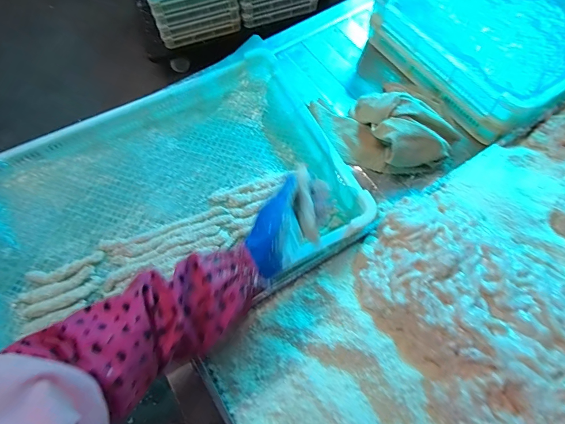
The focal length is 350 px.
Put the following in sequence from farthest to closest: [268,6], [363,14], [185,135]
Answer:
1. [268,6]
2. [363,14]
3. [185,135]

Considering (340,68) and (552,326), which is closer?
(552,326)

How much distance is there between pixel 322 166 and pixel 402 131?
6.00 inches

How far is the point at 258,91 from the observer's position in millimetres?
654

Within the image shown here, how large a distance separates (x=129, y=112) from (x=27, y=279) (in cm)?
32.1

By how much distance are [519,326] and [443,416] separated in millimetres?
145

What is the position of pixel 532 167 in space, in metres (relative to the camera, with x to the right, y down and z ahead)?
(0.412, -0.073, 0.587)

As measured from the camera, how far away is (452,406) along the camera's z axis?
0.422 m

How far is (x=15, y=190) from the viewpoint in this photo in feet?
1.900

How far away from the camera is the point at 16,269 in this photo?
53.9 cm

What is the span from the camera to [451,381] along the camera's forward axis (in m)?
0.434

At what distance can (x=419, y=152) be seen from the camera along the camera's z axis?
0.626 metres

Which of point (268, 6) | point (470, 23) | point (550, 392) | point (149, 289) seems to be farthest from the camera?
point (268, 6)

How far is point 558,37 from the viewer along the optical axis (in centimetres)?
72.4

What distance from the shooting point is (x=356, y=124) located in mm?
697

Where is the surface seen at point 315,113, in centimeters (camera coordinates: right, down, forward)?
(6.6, -19.8, 70.9)

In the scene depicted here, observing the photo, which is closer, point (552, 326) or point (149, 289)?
point (149, 289)

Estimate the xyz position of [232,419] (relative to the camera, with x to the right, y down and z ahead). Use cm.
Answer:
(-6.4, 26.6, 44.9)

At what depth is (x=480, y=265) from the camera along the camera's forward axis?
47.5 centimetres

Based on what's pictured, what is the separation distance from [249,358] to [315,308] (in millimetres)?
115

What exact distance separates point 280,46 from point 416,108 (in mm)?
368

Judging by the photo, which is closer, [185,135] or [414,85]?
[185,135]

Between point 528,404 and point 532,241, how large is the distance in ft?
0.746
